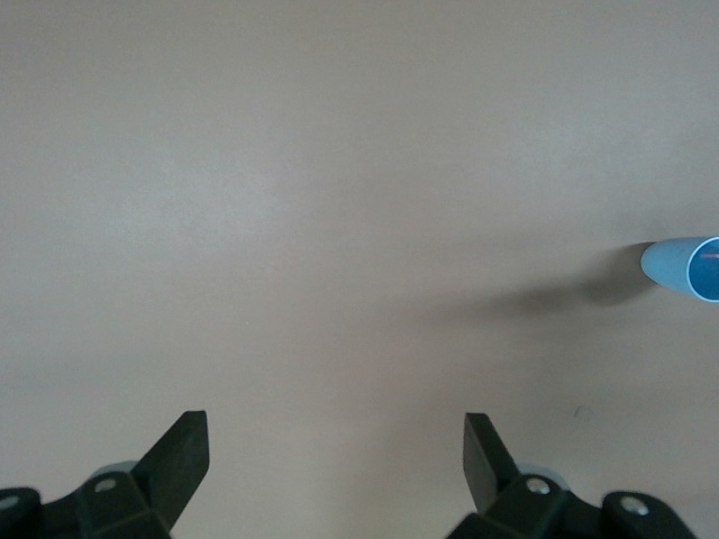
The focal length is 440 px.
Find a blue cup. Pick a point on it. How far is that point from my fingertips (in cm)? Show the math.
Where the fingertips would meet: at (335, 438), depth: about 16.4 cm
Blue cup: at (682, 264), depth: about 52.3 cm
Forward = object depth - fingertip depth = 52.3 - 16.4 = 35.9 cm
Right of the fingertips: about 39.8 cm
Down from the fingertips: about -7.4 cm
Straight-line distance = sqrt(forward^2 + right^2 + down^2) = sqrt(35.9^2 + 39.8^2 + (-7.4)^2) = 54.1 cm
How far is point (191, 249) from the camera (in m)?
0.599
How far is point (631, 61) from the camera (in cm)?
57.5
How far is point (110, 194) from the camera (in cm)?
58.7
